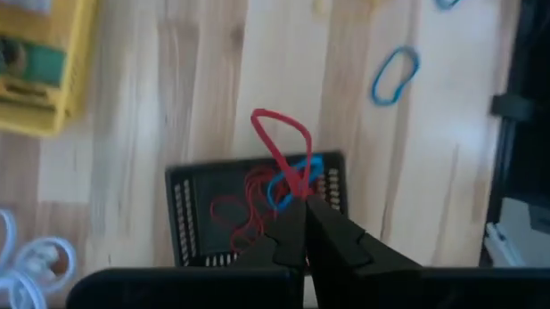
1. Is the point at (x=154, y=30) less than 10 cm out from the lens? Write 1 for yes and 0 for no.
0
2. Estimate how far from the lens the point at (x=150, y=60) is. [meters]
~0.278 m
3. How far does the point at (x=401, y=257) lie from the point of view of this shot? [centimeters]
~6.1 cm
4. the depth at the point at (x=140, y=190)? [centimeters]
~28.4 cm
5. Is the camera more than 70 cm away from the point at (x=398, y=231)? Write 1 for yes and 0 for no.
0
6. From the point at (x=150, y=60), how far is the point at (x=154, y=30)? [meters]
~0.028 m
